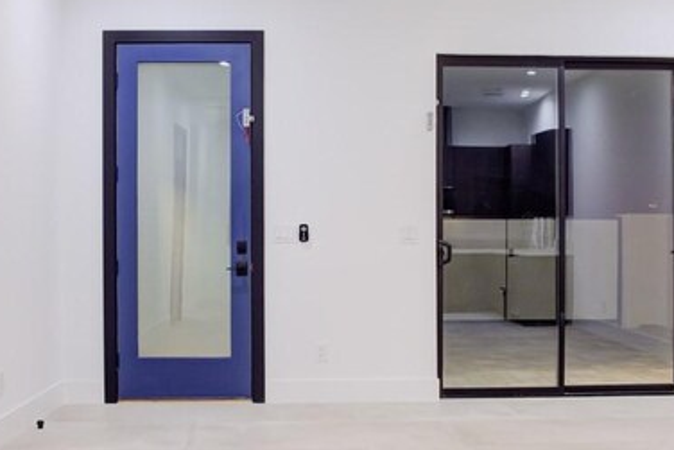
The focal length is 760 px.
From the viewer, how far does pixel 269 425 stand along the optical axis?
420 centimetres

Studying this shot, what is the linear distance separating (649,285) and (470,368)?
1347mm

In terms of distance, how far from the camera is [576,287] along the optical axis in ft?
16.8

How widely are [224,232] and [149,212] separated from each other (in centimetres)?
49

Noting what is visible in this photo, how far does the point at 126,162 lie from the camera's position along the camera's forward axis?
4.77 metres

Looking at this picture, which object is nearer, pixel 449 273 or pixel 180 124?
pixel 180 124

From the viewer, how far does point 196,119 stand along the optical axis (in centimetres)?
479

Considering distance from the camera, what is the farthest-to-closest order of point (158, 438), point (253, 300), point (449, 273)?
point (449, 273) > point (253, 300) > point (158, 438)

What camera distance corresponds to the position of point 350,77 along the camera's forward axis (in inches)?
189

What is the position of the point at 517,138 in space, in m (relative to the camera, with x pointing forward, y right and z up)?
(5.19, 1.23, 0.59)

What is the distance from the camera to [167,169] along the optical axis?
480 centimetres

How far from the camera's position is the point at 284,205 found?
15.6 feet

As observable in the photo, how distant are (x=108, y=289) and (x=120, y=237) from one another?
331 mm

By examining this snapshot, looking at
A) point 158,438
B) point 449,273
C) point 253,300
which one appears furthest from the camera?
point 449,273

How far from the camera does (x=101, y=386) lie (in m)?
4.74

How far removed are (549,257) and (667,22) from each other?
5.61 ft

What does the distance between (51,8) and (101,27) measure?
0.32m

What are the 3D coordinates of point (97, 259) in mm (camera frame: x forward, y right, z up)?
(4751, -1487, -212)

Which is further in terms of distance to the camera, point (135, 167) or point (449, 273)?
point (449, 273)

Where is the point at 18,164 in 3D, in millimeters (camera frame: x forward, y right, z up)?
(4054, -1684, 322)

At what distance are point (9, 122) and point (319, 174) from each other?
1800 mm

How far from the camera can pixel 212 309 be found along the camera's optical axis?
4793 mm

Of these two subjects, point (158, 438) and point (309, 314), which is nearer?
point (158, 438)
